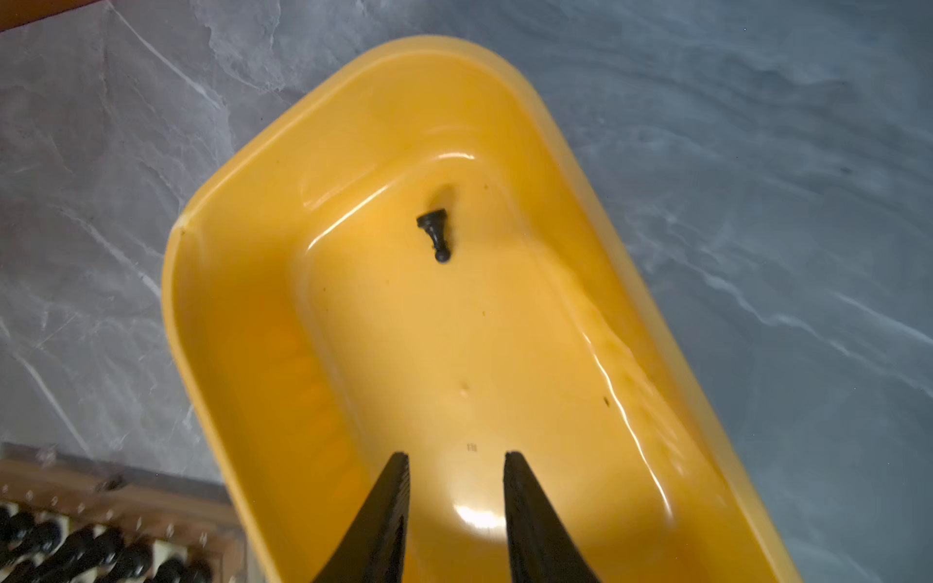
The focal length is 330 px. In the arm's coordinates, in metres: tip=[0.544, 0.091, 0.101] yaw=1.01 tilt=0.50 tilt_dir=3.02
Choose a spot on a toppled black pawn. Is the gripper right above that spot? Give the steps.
Toppled black pawn: at (435, 234)
Going straight down, the gripper lands at: (485, 384)
Error right in the picture ≈ -0.025 m
Error up in the picture ≈ 0.073 m
Picture right, in the arm's axes = (cos(yaw), sin(yaw)) = (cos(1.01), sin(1.01)) = (0.532, 0.847)
Picture up, in the arm's axes = (-sin(yaw), cos(yaw)) = (-0.847, 0.532)
Move = error right * picture right + error up * picture up = -0.025 * (0.532, 0.847) + 0.073 * (-0.847, 0.532) = (-0.075, 0.018) m
New position = tip + move = (0.544, 0.091) + (-0.075, 0.018) = (0.469, 0.109) m
Distance to move = sqrt((-0.075)^2 + 0.018^2) = 0.077 m
Lined up (within 0.02 m)? 0.077 >= 0.02, so no
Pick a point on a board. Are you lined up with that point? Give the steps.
Board: at (91, 497)
Going straight down, the gripper lands at: (485, 384)
Error right in the picture ≈ -0.263 m
Error up in the picture ≈ -0.086 m
Picture right, in the arm's axes = (cos(yaw), sin(yaw)) = (cos(1.01), sin(1.01)) = (0.532, 0.847)
Picture up, in the arm's axes = (-sin(yaw), cos(yaw)) = (-0.847, 0.532)
Move = error right * picture right + error up * picture up = -0.263 * (0.532, 0.847) + (-0.086) * (-0.847, 0.532) = (-0.067, -0.269) m
New position = tip + move = (0.544, 0.091) + (-0.067, -0.269) = (0.477, -0.178) m
Distance to move = sqrt((-0.067)^2 + (-0.269)^2) = 0.277 m
Lined up (within 0.02 m)? 0.277 >= 0.02, so no
